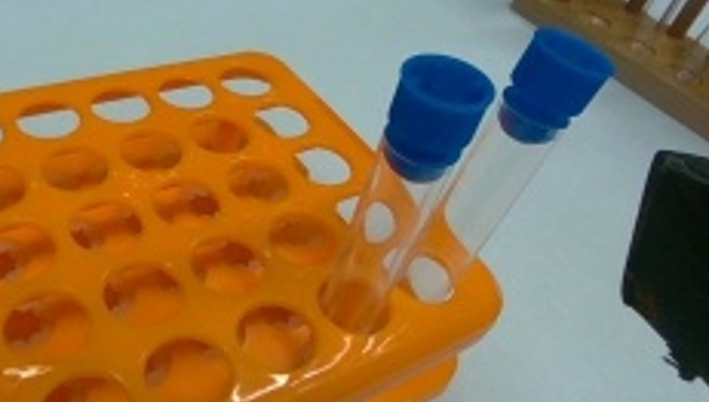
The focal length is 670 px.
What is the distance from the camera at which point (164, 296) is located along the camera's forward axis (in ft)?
0.51

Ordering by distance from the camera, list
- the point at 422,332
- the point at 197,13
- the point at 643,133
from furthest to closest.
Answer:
1. the point at 643,133
2. the point at 197,13
3. the point at 422,332

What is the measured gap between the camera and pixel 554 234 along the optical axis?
0.933ft

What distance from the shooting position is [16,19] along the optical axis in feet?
0.95

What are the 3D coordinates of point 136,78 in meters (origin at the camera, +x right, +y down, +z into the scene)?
(-0.070, -0.039, 0.204)

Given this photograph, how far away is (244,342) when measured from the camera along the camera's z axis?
15.3cm

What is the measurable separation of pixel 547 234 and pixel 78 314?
0.644ft

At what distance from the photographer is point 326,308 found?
0.16m

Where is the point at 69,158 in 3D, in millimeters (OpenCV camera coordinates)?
(-79, -12, 174)

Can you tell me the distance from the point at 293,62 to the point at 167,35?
0.208ft

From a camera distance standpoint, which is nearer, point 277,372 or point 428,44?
point 277,372

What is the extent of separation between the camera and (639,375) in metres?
0.24

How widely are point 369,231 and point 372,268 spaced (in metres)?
0.01

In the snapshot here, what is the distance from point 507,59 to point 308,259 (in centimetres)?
24.9

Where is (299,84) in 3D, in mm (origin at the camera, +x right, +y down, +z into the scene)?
(-19, -40, 227)

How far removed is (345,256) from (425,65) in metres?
0.05

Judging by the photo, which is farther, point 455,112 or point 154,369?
point 154,369

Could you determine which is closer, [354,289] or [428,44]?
[354,289]

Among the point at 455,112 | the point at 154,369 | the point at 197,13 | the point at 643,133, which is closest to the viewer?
the point at 455,112

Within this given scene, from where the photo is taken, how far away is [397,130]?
123 millimetres

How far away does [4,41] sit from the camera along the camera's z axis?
0.900 ft

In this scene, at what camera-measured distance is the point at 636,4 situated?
1.413ft

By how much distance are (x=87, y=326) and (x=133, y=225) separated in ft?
0.11
